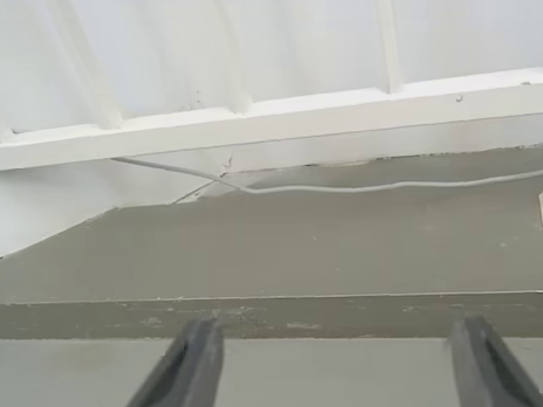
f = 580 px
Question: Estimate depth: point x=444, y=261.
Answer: Roughly 69 cm

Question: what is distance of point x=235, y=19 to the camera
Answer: Roughly 95 cm

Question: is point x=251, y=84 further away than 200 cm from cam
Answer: No

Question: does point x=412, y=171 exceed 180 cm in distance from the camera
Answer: No

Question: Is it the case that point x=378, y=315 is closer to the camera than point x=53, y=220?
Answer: Yes

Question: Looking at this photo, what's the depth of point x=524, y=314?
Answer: Roughly 63 cm

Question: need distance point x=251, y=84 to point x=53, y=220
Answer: Roughly 41 cm

